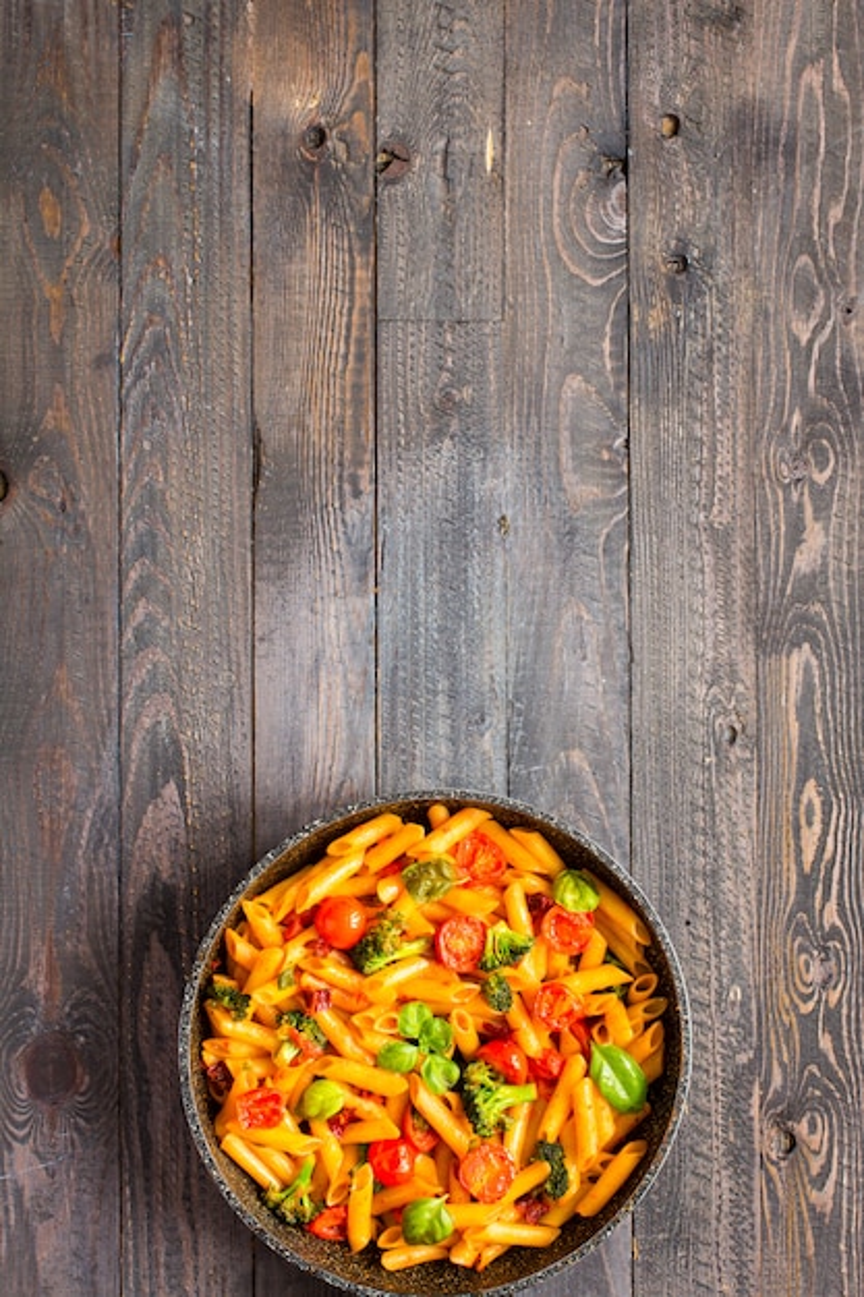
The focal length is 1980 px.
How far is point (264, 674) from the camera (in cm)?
125.0
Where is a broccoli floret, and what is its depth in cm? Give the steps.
Position in the image: (384, 945)
Opposite edges: (353, 960), (423, 937)
Span in pixels = √((423 − 353)² + (960 − 937)²) = 74 px
Actual span ≈ 4.2 cm
Distance = focal length × actual span ÷ span in pixels = 1980 × 4.2 ÷ 74 = 112.4 cm
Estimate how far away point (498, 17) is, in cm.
126.6
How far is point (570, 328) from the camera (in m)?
1.266
